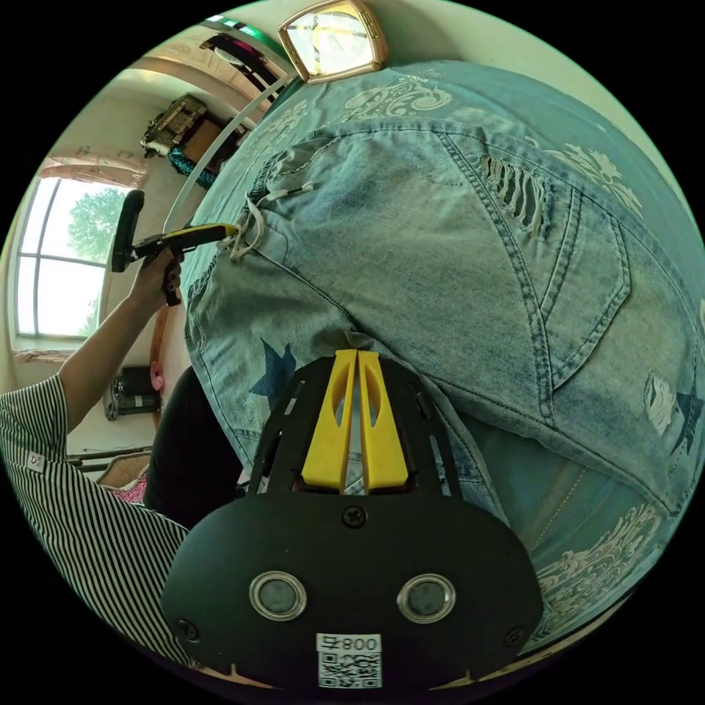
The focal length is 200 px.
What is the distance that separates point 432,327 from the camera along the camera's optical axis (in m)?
0.158

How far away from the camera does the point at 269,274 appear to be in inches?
8.76

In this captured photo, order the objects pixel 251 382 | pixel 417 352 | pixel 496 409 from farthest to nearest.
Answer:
1. pixel 251 382
2. pixel 417 352
3. pixel 496 409

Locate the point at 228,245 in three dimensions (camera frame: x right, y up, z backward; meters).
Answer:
(-0.197, 0.175, -0.258)

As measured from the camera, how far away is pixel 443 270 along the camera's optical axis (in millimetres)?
152

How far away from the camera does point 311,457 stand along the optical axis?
2.53 inches

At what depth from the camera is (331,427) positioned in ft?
0.243

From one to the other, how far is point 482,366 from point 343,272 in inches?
5.85

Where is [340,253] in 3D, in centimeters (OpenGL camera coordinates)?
(-1.4, 10.3, -18.9)

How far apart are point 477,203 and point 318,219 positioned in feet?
0.554

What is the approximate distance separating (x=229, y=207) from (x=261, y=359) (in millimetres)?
411

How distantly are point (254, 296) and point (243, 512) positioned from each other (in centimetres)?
24.4

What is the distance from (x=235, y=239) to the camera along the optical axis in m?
0.257

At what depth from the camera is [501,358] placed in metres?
0.133

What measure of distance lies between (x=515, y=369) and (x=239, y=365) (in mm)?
320

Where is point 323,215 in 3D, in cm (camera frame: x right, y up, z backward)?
(-3.5, 16.2, -20.0)

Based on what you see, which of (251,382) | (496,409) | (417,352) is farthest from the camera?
(251,382)

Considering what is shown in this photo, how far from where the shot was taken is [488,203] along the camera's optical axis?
13.1 cm

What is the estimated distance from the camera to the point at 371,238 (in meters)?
0.177

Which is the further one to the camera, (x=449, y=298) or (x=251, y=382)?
(x=251, y=382)

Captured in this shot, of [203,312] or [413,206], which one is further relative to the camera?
[203,312]

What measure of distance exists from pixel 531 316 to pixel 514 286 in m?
0.027

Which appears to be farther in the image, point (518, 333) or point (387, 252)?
point (387, 252)
